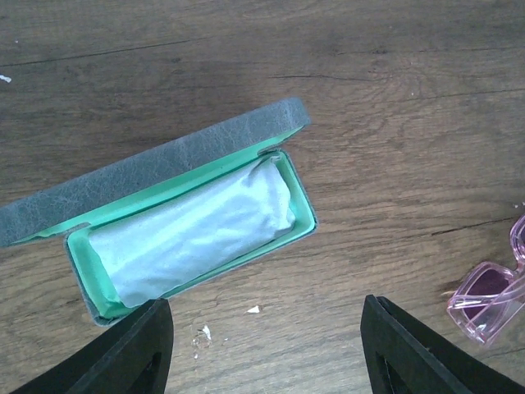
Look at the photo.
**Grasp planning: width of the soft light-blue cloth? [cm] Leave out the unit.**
5.4

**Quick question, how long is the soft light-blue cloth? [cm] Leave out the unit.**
13.4

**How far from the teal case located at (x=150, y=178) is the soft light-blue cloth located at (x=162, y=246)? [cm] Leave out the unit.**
8.7

